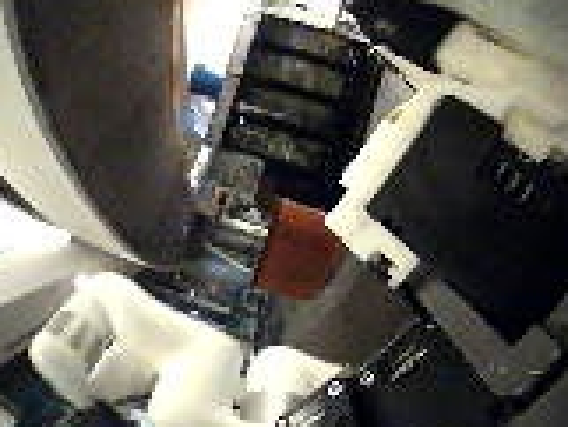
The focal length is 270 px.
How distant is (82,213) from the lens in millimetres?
2198

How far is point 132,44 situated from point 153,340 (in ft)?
7.61

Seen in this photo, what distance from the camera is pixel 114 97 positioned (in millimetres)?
1793

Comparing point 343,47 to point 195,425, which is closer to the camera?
point 195,425

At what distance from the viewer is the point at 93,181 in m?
1.93

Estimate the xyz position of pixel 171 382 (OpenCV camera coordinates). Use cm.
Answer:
(-12.1, 18.6, 24.8)

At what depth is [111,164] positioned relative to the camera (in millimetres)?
2101

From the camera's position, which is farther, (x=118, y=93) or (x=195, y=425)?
(x=118, y=93)

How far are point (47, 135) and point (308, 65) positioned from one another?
2.95m

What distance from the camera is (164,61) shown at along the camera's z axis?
2.30 metres

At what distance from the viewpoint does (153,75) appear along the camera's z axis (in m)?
2.23

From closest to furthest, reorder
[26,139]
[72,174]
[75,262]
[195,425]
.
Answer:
[195,425] < [26,139] < [72,174] < [75,262]

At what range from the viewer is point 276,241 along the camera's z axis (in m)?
2.73

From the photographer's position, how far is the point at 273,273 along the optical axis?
292.7cm

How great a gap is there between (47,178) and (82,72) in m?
0.95

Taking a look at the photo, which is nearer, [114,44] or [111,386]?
[111,386]

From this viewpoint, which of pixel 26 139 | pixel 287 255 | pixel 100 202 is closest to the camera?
pixel 26 139

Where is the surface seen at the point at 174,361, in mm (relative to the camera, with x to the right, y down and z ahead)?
(-126, 174, 274)

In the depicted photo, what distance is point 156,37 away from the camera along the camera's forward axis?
1987 millimetres

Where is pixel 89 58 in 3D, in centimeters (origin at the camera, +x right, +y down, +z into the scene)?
(-126.1, -103.7, 135.0)

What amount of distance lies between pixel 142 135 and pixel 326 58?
2.39 m

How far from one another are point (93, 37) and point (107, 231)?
1908 millimetres

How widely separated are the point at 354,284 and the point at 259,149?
221.4 cm
